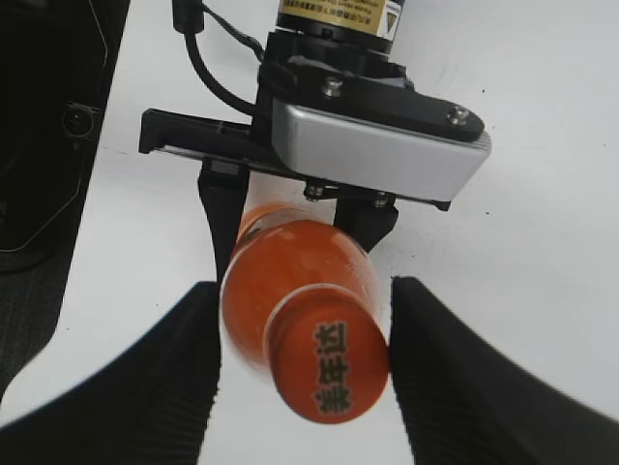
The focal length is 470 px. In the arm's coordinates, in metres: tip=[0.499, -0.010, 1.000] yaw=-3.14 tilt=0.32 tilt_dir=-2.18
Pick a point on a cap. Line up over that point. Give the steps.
Cap: at (329, 368)
Where the gripper would land: (307, 314)
Gap right in the image: about 0.004 m
Gap up in the image: about -0.011 m
Image right, in the arm's axes = (cos(yaw), sin(yaw)) = (cos(-3.14), sin(-3.14)) = (-1.000, -0.002)
Image up, in the arm's axes = (-sin(yaw), cos(yaw)) = (0.002, -1.000)
Move = gap right * image right + gap up * image up = 0.004 * (-1.000, -0.002) + (-0.011) * (0.002, -1.000) = (-0.004, 0.011) m
Goal = tip + move = (0.499, -0.010) + (-0.004, 0.011) = (0.495, 0.001) m
Distance to move = sqrt((-0.004)^2 + 0.011^2) = 0.012 m
Lined up before moving (within 0.02 m)? 0.012 < 0.02, so yes
